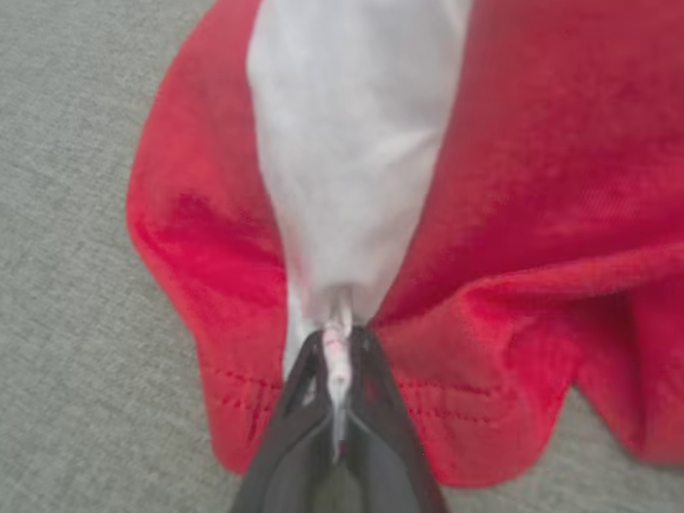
Along the viewing direction, how far away is the surface at 394,367?
A) 8.9 cm
B) 15.4 cm
C) 26.9 cm
D) 47.0 cm
Answer: A) 8.9 cm
Note to self: check how much farther the surface at 81,74 is from the camera than the surface at 4,348.
A) 35.3 cm
B) 4.5 cm
C) 9.0 cm
D) 17.8 cm
Answer: B) 4.5 cm
Is the surface at 195,168 further back in the scene than the surface at 297,467?
A) No
B) Yes
Answer: B) Yes
I'd like to know the distance between the surface at 81,74 and the surface at 227,196.
A) 8.2 cm
B) 4.3 cm
Answer: A) 8.2 cm
How far is the surface at 394,367 to the surface at 4,348?
A) 13.7 cm
B) 7.8 cm
Answer: B) 7.8 cm
How far is the surface at 227,196 from me, looking through this camera?
A) 8.8 cm
B) 13.9 cm
Answer: A) 8.8 cm
is the surface at 173,311 further away than 4.8 cm from cam
A) No
B) Yes
Answer: B) Yes
